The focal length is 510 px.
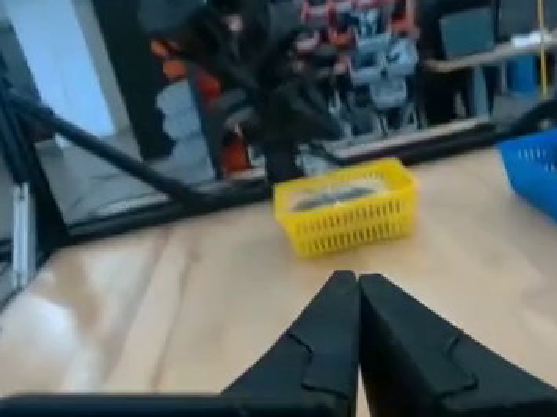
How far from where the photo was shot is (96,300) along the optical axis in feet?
1.919

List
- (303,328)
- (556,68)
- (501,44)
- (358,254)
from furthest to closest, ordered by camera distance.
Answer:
1. (556,68)
2. (501,44)
3. (358,254)
4. (303,328)

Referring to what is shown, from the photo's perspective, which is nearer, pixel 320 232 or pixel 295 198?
pixel 320 232

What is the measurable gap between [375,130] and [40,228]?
1.616m

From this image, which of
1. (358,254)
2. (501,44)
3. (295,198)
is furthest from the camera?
(501,44)

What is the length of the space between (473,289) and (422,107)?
6.114 ft

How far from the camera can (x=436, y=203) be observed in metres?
0.603

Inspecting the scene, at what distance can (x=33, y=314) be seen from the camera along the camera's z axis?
1.937 feet

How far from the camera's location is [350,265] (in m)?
0.514

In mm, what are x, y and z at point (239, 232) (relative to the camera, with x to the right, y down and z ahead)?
(-50, 31, 670)

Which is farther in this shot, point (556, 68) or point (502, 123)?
point (556, 68)

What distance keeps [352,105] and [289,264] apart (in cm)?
165.9

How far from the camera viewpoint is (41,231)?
0.766 m

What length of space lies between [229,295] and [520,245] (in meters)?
0.284

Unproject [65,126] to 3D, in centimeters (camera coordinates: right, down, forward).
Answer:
(-29.8, -11.6, 73.4)

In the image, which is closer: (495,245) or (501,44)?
(495,245)

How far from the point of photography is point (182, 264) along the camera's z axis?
0.620 m

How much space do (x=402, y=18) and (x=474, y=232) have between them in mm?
1740

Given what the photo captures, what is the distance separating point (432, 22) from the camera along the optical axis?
197.2 cm

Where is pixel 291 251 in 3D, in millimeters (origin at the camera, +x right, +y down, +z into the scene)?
(15, 49, 580)

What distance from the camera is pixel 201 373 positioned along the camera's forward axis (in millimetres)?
409

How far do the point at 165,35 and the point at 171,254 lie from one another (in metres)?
0.282

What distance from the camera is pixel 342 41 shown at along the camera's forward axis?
6.661ft
